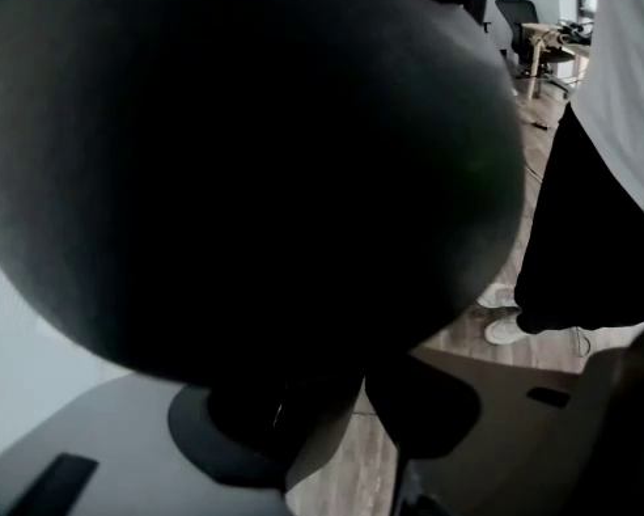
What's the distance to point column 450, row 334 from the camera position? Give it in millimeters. 827
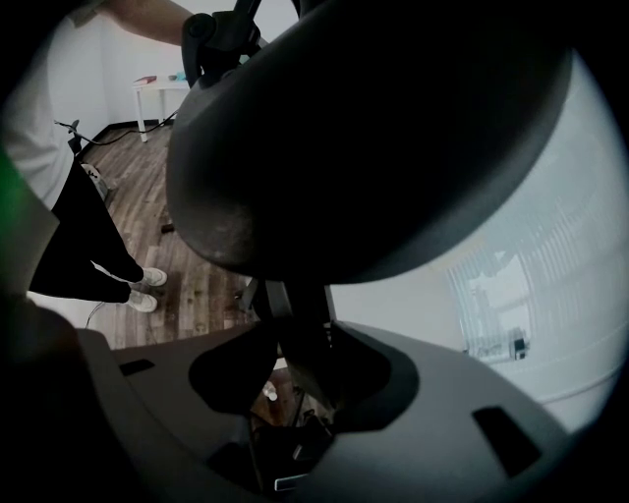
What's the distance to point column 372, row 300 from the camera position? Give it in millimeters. 258
